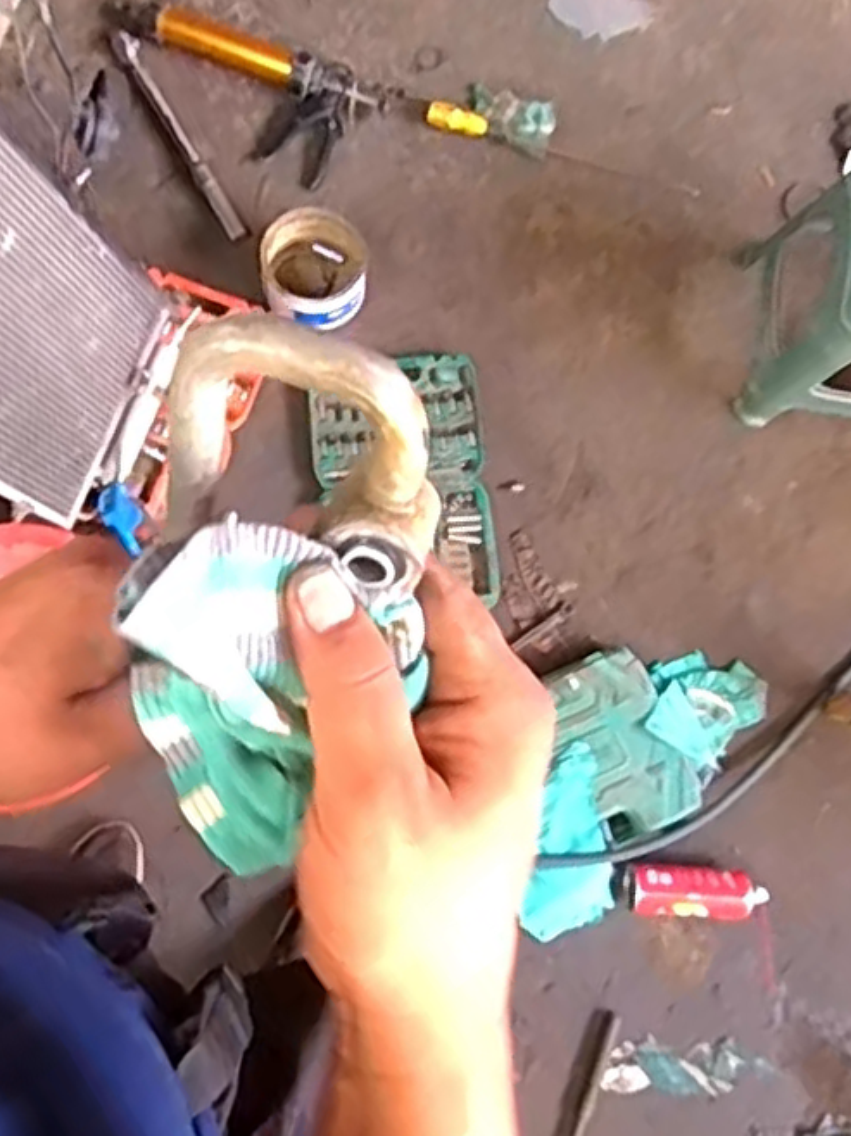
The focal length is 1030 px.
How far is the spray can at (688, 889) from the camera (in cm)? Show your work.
Edges: (626, 888), (769, 897)
Actual span ≈ 19.7 cm
Span in pixels = √((769 - 626)² + (897 - 888)²) = 143 px
Distance = focal length × actual span / span in pixels = 1030 × 19.7 / 143 = 141.9 cm
